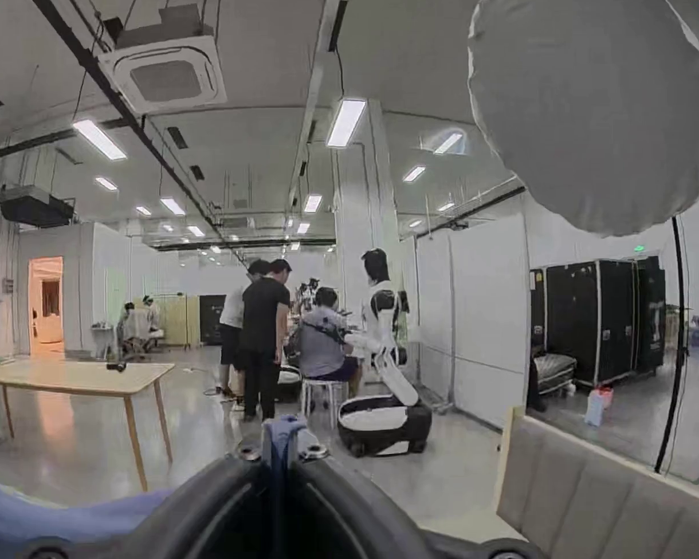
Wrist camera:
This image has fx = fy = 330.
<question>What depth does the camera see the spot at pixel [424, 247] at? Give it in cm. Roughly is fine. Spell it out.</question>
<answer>Three hundred eighty centimetres.</answer>
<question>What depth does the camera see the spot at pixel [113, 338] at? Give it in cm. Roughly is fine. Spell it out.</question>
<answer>Five hundred fifty-two centimetres.</answer>
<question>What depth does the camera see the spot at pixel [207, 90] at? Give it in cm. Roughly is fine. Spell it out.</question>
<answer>Two hundred sixty-one centimetres.</answer>
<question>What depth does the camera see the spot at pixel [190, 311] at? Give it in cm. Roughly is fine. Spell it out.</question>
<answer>Seven hundred two centimetres.</answer>
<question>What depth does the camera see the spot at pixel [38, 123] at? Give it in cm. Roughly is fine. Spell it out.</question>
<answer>Three hundred eighty centimetres.</answer>
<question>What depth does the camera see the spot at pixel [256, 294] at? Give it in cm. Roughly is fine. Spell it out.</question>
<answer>Two hundred seventy-three centimetres.</answer>
